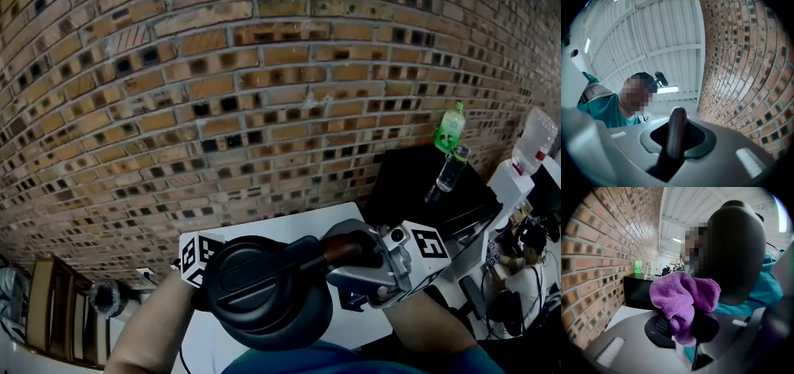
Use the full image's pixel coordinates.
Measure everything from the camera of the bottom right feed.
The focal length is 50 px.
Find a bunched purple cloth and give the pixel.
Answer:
(683, 295)

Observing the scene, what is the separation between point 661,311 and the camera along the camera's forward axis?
3.07 inches

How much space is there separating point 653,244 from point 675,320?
2058 millimetres

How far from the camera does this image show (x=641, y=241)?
621mm

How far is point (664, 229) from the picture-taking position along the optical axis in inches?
78.02

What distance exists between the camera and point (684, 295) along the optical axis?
0.083 m

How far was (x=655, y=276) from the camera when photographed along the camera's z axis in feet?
2.479

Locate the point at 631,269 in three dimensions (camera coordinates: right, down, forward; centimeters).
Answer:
(-59.2, -11.7, 56.6)

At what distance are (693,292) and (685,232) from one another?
2.842m

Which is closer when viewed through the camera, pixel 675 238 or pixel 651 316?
pixel 651 316

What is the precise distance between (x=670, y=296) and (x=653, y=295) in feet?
0.100

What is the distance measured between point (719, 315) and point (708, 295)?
3.4 cm

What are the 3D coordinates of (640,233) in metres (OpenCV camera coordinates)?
(-0.494, -0.597, 0.507)

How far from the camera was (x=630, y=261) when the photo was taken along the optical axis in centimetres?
49.1

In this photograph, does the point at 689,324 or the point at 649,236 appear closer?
the point at 689,324

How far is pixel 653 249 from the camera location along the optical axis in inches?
62.19

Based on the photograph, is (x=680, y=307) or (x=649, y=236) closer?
(x=680, y=307)

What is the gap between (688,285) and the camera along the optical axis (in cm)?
9.0
